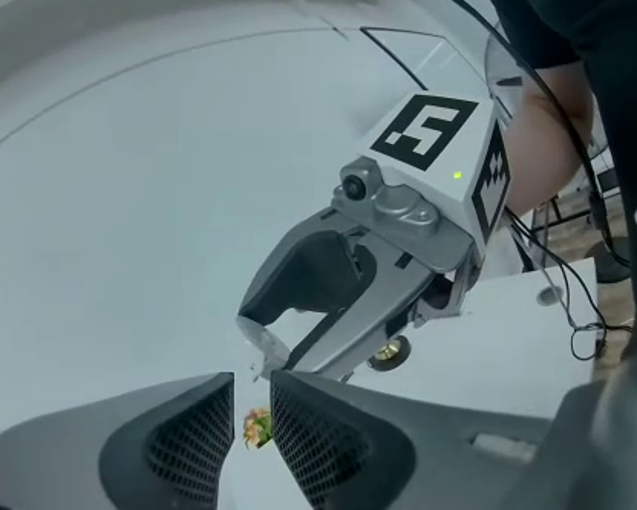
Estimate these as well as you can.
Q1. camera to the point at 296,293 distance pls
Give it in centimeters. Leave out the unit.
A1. 18

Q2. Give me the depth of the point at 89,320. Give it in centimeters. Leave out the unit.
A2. 40

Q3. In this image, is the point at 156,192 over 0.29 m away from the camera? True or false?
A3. true

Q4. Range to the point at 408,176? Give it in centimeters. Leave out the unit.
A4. 13

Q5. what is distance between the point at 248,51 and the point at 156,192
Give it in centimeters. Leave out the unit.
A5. 86

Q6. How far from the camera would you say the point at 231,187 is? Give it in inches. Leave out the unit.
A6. 26

